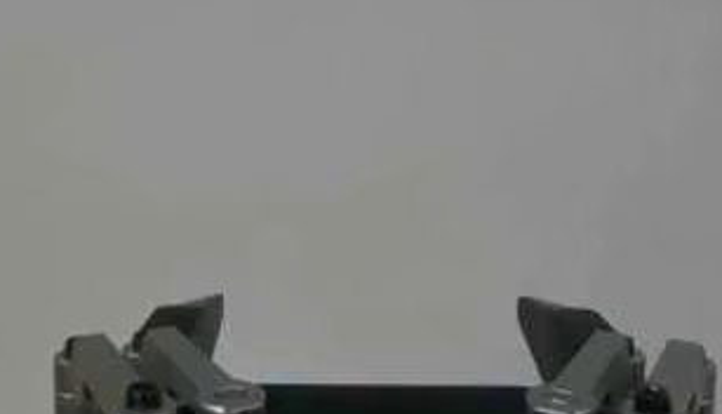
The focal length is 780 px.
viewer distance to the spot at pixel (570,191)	33 cm
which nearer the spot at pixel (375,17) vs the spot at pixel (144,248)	The spot at pixel (144,248)
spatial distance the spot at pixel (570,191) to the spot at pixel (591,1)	14 cm
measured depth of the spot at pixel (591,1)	42 cm
